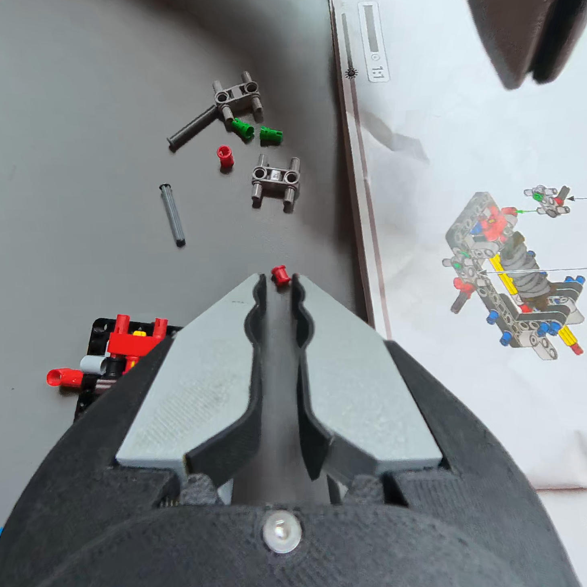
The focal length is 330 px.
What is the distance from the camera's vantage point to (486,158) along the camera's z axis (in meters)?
0.17

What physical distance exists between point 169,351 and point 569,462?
0.15 m

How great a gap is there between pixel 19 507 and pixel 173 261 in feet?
0.39

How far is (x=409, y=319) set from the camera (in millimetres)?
141

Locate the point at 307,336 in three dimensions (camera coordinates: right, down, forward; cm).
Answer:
(0.4, 1.5, 10.8)

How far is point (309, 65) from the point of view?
18.6 cm

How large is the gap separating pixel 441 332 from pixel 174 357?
0.11 meters

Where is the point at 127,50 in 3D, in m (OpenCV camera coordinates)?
(-0.095, -0.137, 0.189)

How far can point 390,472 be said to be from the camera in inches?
2.43

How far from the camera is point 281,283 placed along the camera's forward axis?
0.15 m

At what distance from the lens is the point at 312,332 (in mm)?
99

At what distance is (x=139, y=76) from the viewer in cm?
18.5

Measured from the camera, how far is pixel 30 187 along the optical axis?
169 millimetres

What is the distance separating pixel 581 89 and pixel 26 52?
303mm

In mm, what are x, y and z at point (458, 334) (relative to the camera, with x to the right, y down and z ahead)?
(69, 19, 140)

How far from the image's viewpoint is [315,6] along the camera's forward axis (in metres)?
0.20
